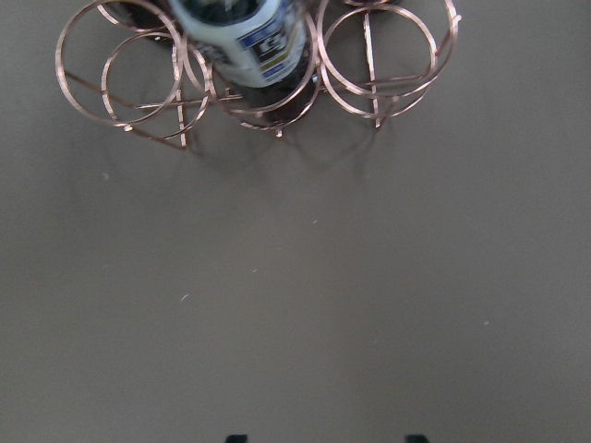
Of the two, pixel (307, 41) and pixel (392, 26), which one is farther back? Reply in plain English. In terms of distance to the camera, between pixel (307, 41) and pixel (392, 26) the larger belongs to pixel (392, 26).
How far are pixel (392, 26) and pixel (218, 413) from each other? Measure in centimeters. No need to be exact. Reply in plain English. Pixel (218, 413) lies at a distance from pixel (392, 26) of about 40 cm.
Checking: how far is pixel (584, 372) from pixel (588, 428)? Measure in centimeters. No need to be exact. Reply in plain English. Pixel (584, 372) and pixel (588, 428) sit about 5 cm from each other.
